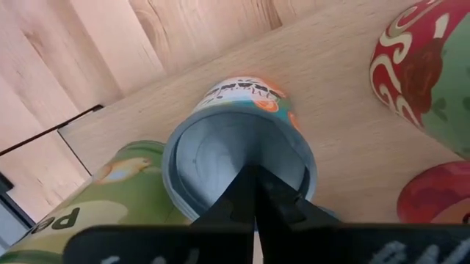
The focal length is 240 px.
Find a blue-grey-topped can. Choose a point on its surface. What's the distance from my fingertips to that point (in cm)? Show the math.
Where the fingertips would meet: at (257, 174), depth ≈ 10.9 cm
Blue-grey-topped can: at (239, 131), depth ≈ 10.0 cm
Ahead = object depth - fingertip depth = 10.0 - 10.9 = -0.9 cm
Right of the fingertips ≈ -0.8 cm
Down from the fingertips ≈ -2.0 cm
Total distance = √(ahead² + right² + down²) = √((-0.9)² + (-0.8)² + (-2.0)²) = 2.3 cm
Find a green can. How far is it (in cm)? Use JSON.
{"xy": [123, 198], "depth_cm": 10.7}
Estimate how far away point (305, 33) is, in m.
0.129
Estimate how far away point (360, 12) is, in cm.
12.2
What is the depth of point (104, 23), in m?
0.177
